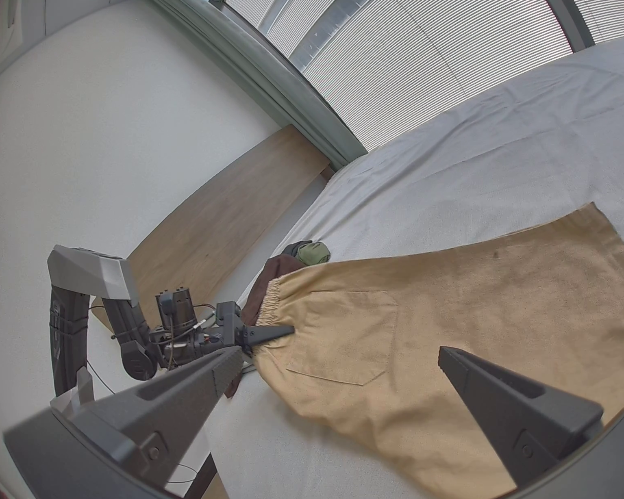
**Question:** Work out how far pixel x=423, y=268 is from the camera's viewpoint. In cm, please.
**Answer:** 24.1

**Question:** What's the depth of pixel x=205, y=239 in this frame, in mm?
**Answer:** 928

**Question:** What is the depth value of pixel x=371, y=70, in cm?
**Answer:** 89.4

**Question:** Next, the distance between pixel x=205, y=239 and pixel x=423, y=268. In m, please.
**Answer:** 0.936

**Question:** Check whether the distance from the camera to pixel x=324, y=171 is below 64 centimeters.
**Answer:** nope

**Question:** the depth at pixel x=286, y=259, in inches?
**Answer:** 23.5

